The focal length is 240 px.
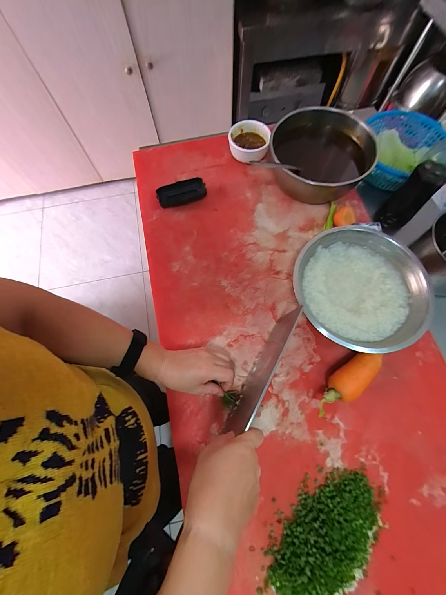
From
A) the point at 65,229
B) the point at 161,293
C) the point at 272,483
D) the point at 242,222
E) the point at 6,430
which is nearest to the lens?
the point at 6,430

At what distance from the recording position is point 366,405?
416mm

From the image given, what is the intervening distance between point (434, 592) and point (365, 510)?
0.14m

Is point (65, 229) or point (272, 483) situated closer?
point (272, 483)

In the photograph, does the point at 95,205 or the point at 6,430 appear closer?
the point at 6,430

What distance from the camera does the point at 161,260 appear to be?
0.52m

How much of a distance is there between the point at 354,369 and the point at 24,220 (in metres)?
1.87

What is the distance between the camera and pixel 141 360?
0.36 metres

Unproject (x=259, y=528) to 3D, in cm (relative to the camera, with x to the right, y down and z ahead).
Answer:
(5.4, 34.6, 36.2)

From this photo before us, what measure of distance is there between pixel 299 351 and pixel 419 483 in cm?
26.4

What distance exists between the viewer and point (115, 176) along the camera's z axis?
1.47m

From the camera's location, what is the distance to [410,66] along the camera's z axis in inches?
45.52

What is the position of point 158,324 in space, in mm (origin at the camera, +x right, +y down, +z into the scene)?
(-126, 53, 473)

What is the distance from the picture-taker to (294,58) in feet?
3.55

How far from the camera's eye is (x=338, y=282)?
443mm

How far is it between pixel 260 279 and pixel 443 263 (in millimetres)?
353

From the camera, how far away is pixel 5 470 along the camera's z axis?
0.490ft

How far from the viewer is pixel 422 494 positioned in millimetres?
375

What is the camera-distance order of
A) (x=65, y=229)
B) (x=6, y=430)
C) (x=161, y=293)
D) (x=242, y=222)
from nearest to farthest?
(x=6, y=430), (x=161, y=293), (x=242, y=222), (x=65, y=229)

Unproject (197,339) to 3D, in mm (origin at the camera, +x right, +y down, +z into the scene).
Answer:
(-48, 79, 458)

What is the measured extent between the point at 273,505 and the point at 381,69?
193.7 cm

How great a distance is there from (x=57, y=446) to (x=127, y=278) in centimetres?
125.9

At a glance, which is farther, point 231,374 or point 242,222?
point 242,222
